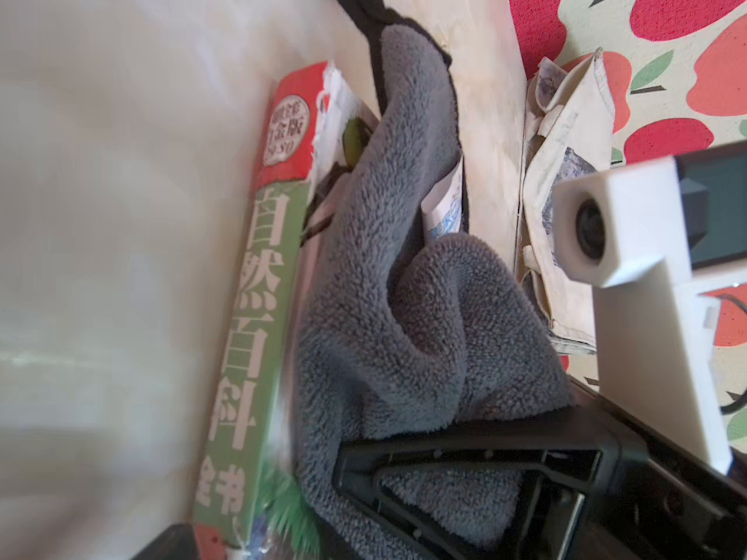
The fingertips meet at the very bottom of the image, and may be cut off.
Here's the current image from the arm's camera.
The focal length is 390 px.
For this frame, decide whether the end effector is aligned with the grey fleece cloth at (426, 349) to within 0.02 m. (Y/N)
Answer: N.
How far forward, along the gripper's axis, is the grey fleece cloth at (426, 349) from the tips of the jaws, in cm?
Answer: Around 3.4 cm to go.
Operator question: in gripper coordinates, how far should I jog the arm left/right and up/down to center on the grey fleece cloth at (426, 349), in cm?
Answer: The gripper should go 1.1 cm to the right and 3.0 cm up.
